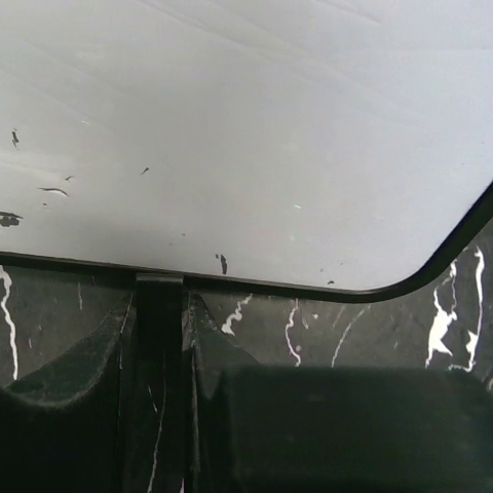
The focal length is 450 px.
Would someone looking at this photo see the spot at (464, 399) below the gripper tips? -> yes
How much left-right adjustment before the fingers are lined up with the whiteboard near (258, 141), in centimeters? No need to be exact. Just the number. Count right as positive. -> 2
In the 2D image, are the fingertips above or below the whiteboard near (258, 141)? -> below
